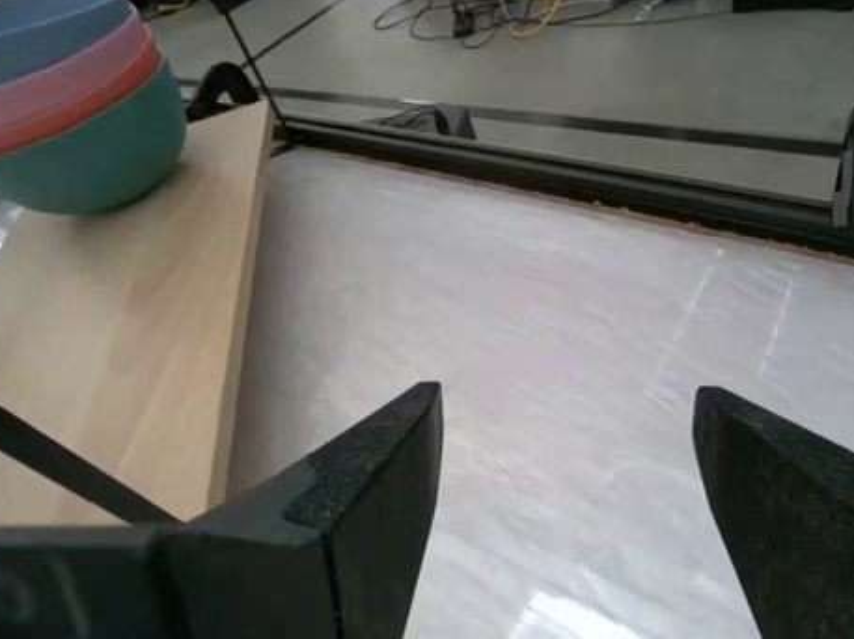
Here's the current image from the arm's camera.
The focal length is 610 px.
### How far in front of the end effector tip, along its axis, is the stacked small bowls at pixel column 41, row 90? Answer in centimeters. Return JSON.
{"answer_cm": 28.1}

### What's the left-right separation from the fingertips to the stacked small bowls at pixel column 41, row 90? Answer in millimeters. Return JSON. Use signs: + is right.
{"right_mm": -294}

